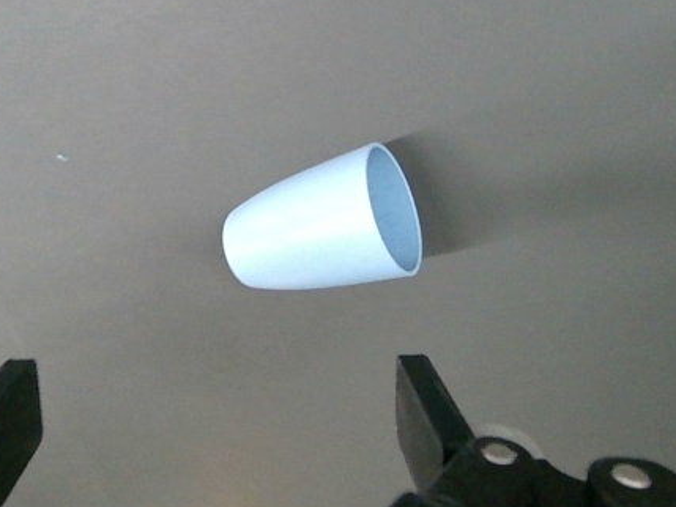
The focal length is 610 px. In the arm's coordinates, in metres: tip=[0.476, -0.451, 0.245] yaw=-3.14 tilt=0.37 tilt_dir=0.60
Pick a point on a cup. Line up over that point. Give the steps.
Cup: at (336, 225)
Going straight down, the gripper lands at: (339, 189)
Offset right in the image ≈ 0.000 m
Offset up in the image ≈ -0.019 m
Image right, in the arm's axes = (cos(yaw), sin(yaw)) = (cos(-3.14), sin(-3.14)) = (-1.000, -0.002)
Image up, in the arm's axes = (-sin(yaw), cos(yaw)) = (0.002, -1.000)
Move = offset right × image right + offset up × image up = 0.000 × (-1.000, -0.002) + (-0.019) × (0.002, -1.000) = (0.000, 0.019) m
Target = tip + move = (0.476, -0.451) + (0.000, 0.019) = (0.476, -0.432) m
Length of the move = √(0.000² + 0.019²) = 0.019 m
Already lined up (within 0.02 m)? 0.019 < 0.02, so yes
